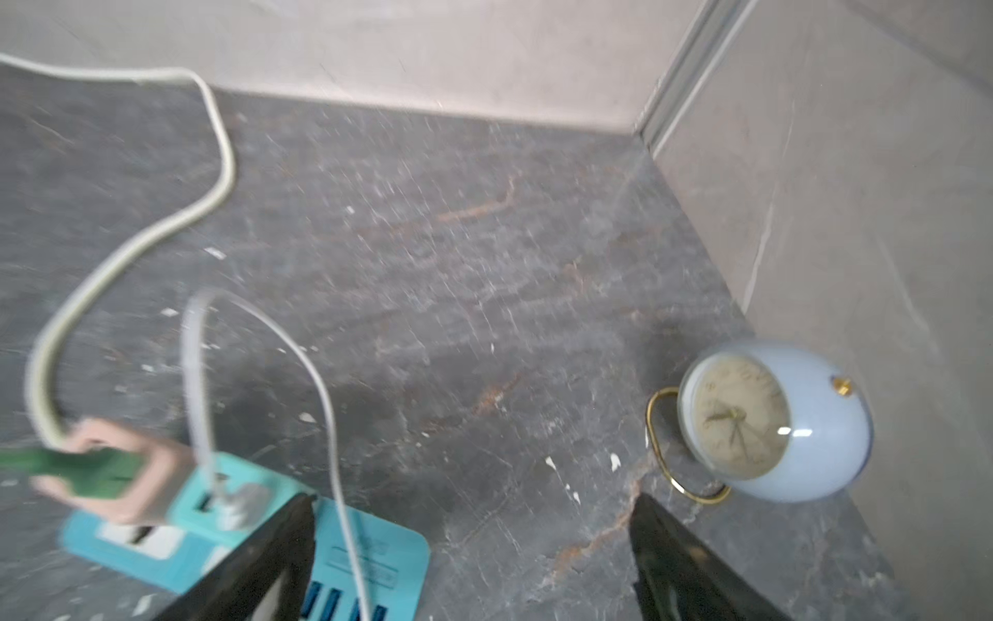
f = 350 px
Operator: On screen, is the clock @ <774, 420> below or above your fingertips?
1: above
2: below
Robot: 1: above
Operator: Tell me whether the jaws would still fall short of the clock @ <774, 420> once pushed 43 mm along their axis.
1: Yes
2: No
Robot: 1: Yes
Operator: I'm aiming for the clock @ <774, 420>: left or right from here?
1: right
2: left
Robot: 1: right
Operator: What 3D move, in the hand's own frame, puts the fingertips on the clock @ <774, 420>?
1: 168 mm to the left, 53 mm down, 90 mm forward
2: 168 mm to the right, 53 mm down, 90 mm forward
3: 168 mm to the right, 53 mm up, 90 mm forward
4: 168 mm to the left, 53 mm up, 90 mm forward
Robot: 2: 168 mm to the right, 53 mm down, 90 mm forward
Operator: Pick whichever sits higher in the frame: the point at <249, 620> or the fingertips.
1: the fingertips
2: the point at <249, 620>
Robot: 1: the fingertips
